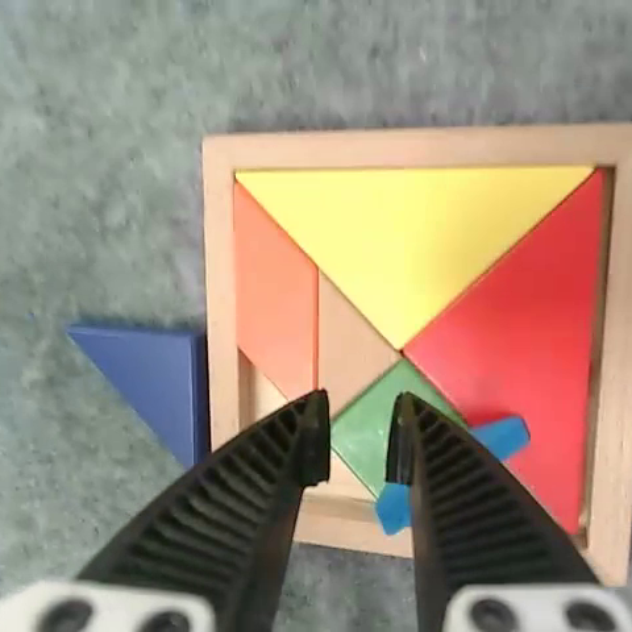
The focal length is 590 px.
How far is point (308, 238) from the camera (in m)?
0.178
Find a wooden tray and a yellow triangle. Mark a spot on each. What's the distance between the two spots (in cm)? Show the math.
Wooden tray: pixel (626, 329), depth ≈ 15.9 cm
Yellow triangle: pixel (410, 231), depth ≈ 17.0 cm
Difference across the image ≈ 6.3 cm
Depth difference = 17.0 − 15.9 = 1.1 cm
Total distance = √(difference across the image² + depth difference²) = √(6.3² + 1.1²) = 6.4 cm
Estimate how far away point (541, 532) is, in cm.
9.0
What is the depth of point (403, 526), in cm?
17.9
